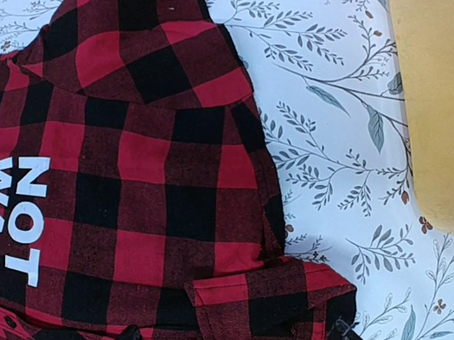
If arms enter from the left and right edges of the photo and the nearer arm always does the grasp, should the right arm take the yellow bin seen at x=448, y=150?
Yes.
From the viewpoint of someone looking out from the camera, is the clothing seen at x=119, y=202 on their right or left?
Left.
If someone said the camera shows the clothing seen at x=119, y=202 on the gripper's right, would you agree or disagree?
Disagree.
